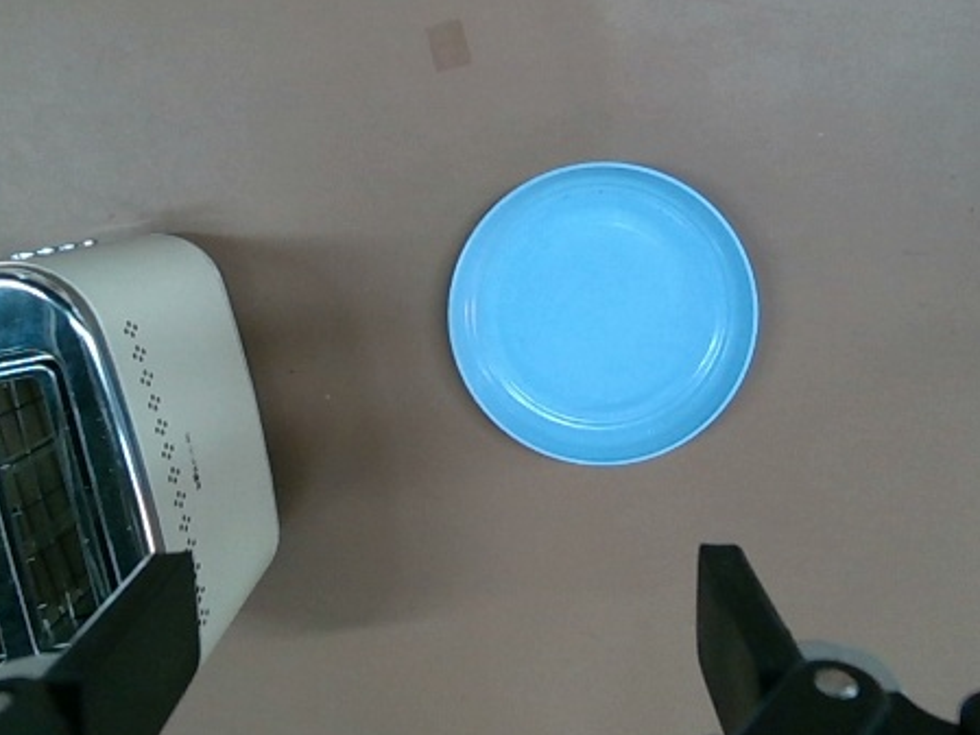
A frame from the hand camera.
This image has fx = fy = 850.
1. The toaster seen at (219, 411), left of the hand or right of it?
left
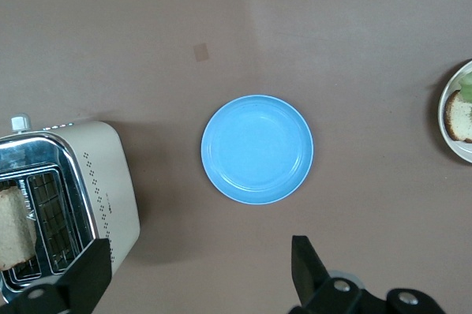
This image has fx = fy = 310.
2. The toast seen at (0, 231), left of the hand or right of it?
left
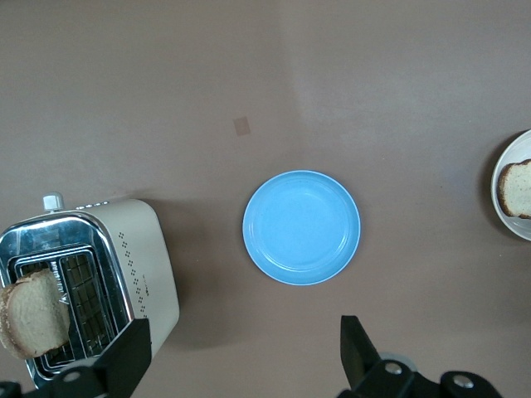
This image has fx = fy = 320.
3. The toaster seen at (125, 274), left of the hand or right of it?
left
